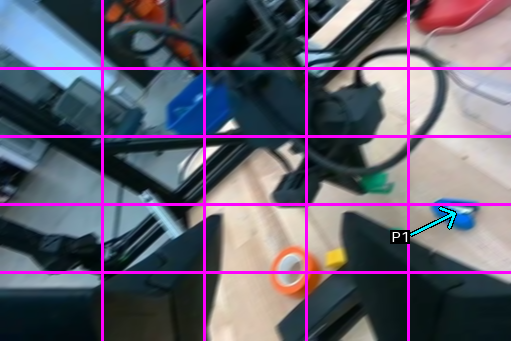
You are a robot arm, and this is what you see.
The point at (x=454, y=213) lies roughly 28.5 cm from the fingertips.
